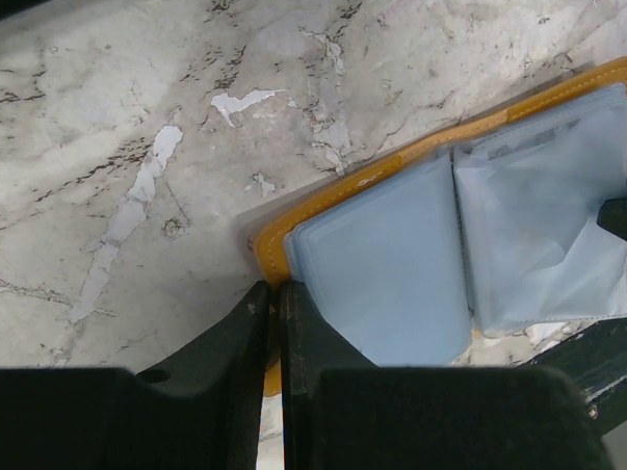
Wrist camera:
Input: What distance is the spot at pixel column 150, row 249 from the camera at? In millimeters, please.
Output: 129 millimeters
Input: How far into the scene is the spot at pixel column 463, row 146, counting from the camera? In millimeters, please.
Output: 159 millimeters
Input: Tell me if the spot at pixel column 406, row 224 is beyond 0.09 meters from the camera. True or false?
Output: true
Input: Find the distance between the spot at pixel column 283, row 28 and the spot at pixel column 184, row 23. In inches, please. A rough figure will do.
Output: 1 inch
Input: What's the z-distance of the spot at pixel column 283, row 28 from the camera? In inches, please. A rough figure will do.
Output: 5 inches
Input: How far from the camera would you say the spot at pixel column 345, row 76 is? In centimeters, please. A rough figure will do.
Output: 13 centimeters
